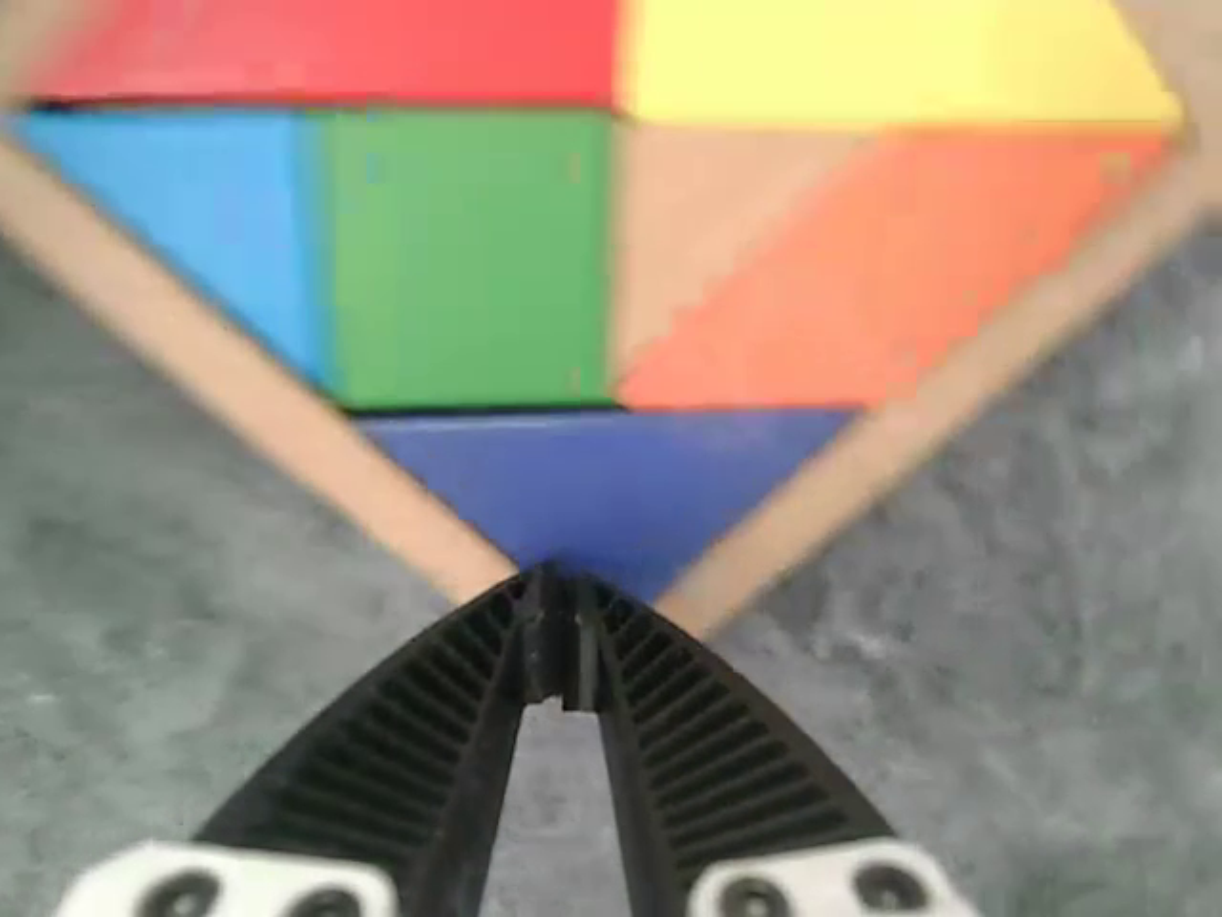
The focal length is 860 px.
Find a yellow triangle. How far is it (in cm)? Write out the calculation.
Location: (711, 62)
Opposite edges: (627, 63), (1152, 63)
Size in the image = 1152 - 627 = 525 px
Actual size ≈ 6.3 cm
Depth = focal length * actual size / size in the image = 860 * 6.3 / 525 = 10.3 cm
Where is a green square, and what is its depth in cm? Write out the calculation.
Location: (468, 239)
Opposite edges: (466, 111), (466, 405)
Size in the image = 405 - 111 = 294 px
Actual size ≈ 3.7 cm
Depth = focal length * actual size / size in the image = 860 * 3.7 / 294 = 10.8 cm
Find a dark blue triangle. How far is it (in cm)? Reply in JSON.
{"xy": [617, 495], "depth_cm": 12.3}
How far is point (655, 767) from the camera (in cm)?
9.2
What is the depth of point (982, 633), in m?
0.139
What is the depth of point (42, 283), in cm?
11.5
